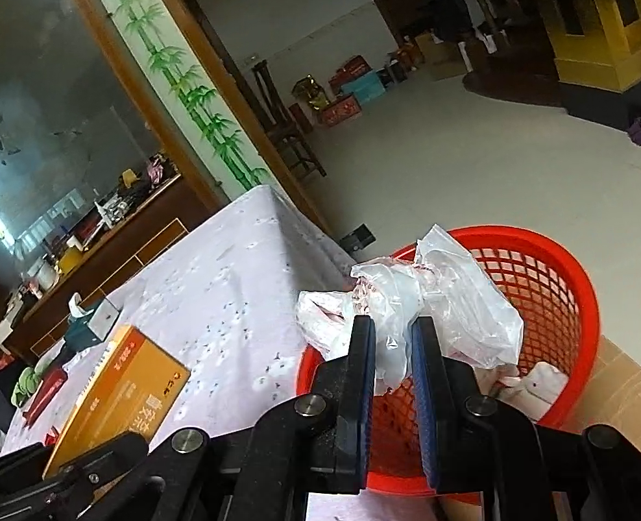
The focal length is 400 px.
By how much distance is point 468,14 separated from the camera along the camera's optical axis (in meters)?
2.456

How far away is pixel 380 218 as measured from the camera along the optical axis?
2095 millimetres

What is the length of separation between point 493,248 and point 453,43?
3.450 meters

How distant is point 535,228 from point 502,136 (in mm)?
905

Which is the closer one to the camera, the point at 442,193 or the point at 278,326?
the point at 278,326

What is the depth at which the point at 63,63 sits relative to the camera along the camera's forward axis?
1.106m

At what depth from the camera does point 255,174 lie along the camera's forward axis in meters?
1.453

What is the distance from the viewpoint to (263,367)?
0.363 metres

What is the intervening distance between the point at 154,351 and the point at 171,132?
1177 millimetres

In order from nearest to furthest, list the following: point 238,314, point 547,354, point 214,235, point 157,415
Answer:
point 157,415
point 547,354
point 238,314
point 214,235

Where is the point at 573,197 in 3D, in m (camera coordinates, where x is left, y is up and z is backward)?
(-0.999, 0.238, -1.338)

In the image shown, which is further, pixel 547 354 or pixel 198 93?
pixel 198 93

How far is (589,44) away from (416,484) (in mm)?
1940

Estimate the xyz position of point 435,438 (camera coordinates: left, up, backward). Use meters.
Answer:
(-0.022, -0.036, -0.072)

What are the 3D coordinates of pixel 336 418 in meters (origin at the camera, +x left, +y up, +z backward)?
(-0.002, -0.034, -0.081)

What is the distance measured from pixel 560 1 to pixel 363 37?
3.381m

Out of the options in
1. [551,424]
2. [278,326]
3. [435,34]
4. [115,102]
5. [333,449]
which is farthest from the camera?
[435,34]

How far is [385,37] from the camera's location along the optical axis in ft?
13.951

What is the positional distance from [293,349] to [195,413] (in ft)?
0.433

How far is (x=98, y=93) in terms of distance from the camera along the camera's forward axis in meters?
1.188

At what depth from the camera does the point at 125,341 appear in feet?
0.633

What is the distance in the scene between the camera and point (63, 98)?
1.169 metres
